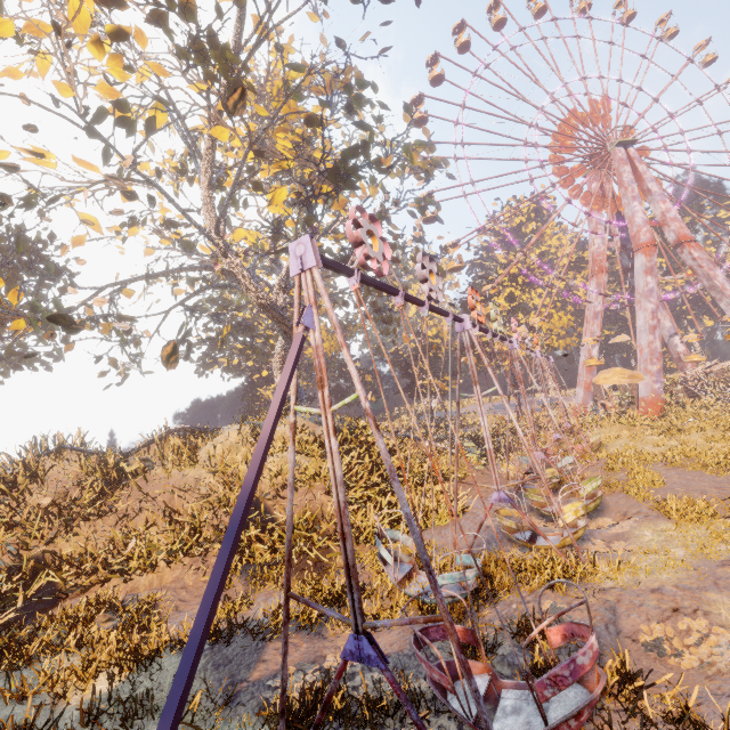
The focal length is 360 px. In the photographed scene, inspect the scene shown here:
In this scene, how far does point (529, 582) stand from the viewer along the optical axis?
8000 millimetres

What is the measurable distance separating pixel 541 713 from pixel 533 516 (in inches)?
386

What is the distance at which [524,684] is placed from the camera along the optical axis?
4.93m

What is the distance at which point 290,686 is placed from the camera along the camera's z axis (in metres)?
5.63

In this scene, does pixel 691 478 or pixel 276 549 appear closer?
pixel 276 549

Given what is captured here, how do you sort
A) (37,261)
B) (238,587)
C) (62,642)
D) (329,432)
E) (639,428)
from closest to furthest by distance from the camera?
(329,432) → (62,642) → (238,587) → (639,428) → (37,261)

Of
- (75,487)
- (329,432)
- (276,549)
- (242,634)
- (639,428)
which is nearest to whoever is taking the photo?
(329,432)

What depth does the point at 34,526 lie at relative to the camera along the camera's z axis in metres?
12.5

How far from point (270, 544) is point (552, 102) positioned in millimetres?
51715

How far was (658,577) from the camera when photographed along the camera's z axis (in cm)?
721

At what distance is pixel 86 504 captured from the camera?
43.0ft

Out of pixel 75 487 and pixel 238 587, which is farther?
pixel 75 487

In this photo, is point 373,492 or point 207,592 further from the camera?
point 373,492

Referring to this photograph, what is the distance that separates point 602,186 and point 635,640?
4786 cm

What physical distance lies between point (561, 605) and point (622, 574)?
1.59m

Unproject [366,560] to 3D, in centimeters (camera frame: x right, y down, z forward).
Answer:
(5, 533, 995)

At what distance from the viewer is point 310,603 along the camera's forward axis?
4172 millimetres

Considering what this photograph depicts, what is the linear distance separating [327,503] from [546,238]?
71.3 m

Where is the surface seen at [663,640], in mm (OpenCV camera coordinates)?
(4798, 4431, 5871)

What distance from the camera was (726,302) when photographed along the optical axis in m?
33.5

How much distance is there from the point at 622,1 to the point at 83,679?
7069cm

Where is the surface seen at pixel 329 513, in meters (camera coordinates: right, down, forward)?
(-1.20, 4.98, 12.21)

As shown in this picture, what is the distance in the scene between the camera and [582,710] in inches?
155
